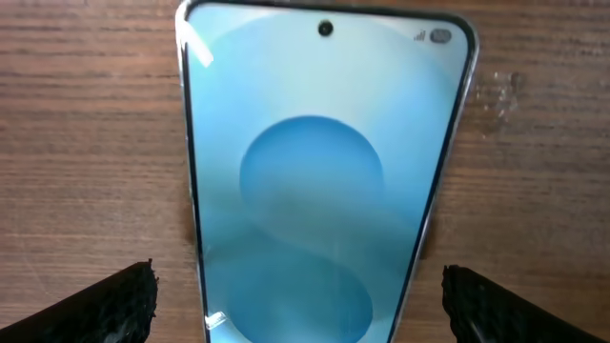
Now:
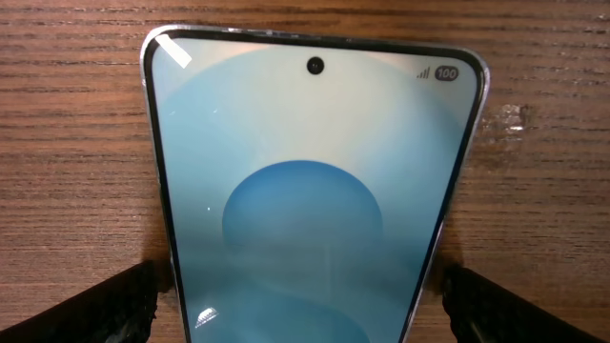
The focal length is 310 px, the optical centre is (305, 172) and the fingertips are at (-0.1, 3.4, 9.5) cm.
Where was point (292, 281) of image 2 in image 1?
[299, 235]
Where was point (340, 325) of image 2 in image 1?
[343, 280]
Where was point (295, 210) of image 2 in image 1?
[304, 165]
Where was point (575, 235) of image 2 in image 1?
[568, 203]
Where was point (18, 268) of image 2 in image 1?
[57, 219]
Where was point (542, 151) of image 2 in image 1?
[534, 118]
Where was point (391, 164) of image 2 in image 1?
[391, 123]
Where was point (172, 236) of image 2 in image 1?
[194, 189]
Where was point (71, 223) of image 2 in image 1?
[106, 178]
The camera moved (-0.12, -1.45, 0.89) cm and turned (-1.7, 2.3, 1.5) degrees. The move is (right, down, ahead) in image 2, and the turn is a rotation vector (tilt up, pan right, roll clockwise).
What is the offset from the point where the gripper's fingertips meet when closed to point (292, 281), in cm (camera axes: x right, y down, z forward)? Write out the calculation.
In image 1: (299, 235)
Lens distortion: small
Corrected for the turn = (299, 235) rotated by (1.7, -2.3, -1.5) degrees = (288, 226)
Shift in y = 226 - 281 = -55 px
Pixels from centre = 226 - 172 = 54 px
Depth = (focal length * move down - pixels from centre * move ahead) / shift = (310 * (-1.45) - 54 * 0.89) / (-55) = (-449.5 - 48.06) / (-55) = -497.56 / (-55) = 9.0 cm
Right of the camera = (x - centre x) * depth / focal length = (292 - 305) * 9.0 / 310 = -0.4 cm
Down from the camera = (y - centre y) * depth / focal length = (281 - 172) * 9.0 / 310 = 3.2 cm
From the fingertips = (right, down, depth) - fingertips = (-0.4, 3.2, 9.0) - (-0.1, 3.4, 9.5) = (-0.3, -0.2, -0.5) cm
Would the fingertips close on that exact spot? yes
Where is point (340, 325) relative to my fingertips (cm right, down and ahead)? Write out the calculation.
In image 1: (343, 280)
Lens distortion: small
Corrected for the turn = (343, 280) rotated by (1.7, -2.3, -1.5) degrees = (333, 269)
Shift in y = 269 - 325 = -56 px
Pixels from centre = 269 - 172 = 97 px
Depth = (focal length * move down - pixels from centre * move ahead) / shift = (310 * (-1.45) - 97 * 0.89) / (-56) = (-449.5 - 86.33) / (-56) = -535.83 / (-56) = 9.6 cm
Right of the camera = (x - centre x) * depth / focal length = (340 - 305) * 9.6 / 310 = 1.1 cm
Down from the camera = (y - centre y) * depth / focal length = (325 - 172) * 9.6 / 310 = 4.7 cm
From the fingertips = (right, down, depth) - fingertips = (1.1, 4.7, 9.6) - (-0.1, 3.4, 9.5) = (1.2, 1.3, 0.1) cm
Would the fingertips close on that exact spot? maybe
